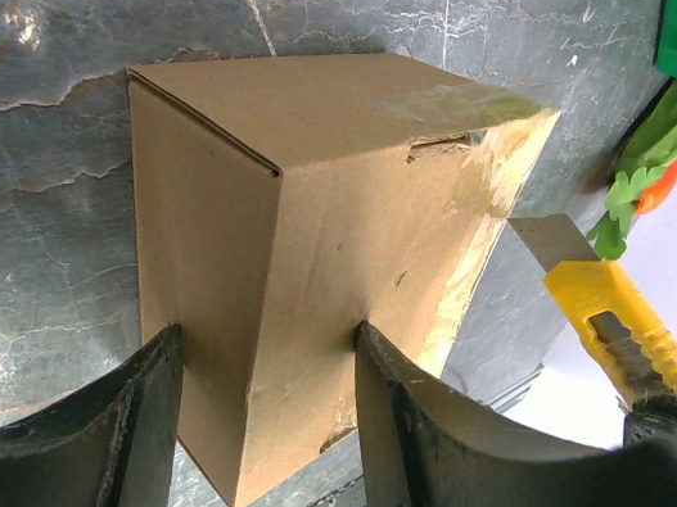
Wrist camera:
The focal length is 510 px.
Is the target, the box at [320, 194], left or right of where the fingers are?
right
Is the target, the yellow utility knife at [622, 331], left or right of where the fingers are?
right
